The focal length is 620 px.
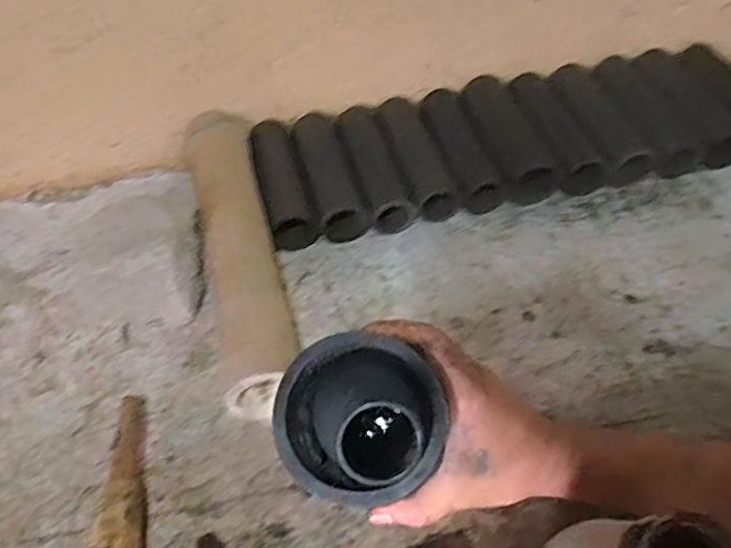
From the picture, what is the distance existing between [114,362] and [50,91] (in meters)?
0.332

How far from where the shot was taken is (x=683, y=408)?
53.2 centimetres

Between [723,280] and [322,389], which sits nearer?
[322,389]

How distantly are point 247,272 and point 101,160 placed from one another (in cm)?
32.1

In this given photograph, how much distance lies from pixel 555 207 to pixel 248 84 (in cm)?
38.4

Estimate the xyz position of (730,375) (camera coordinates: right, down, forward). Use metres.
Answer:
(0.319, 0.089, 0.548)

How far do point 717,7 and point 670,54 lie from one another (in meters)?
0.068

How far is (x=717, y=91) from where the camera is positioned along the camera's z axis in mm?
736

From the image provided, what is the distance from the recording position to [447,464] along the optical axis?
381 millimetres

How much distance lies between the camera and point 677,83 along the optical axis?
0.748 meters

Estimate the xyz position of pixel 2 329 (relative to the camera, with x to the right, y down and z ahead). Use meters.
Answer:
(-0.382, 0.058, 0.650)

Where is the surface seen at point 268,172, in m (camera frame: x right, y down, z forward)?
(-0.111, -0.116, 0.712)

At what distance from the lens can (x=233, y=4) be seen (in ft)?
2.209

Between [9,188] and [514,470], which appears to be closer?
[514,470]

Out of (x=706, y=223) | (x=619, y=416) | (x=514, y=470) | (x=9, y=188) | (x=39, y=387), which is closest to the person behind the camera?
(x=514, y=470)

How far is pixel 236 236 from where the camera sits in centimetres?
60.8

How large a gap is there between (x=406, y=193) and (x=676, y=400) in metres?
0.329

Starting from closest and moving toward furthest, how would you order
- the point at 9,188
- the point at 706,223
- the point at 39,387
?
1. the point at 39,387
2. the point at 706,223
3. the point at 9,188

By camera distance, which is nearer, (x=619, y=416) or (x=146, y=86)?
(x=619, y=416)

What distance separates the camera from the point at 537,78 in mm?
789

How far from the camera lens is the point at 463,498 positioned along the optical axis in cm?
38.1

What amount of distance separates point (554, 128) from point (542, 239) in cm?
13.7

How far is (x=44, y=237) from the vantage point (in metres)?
0.748
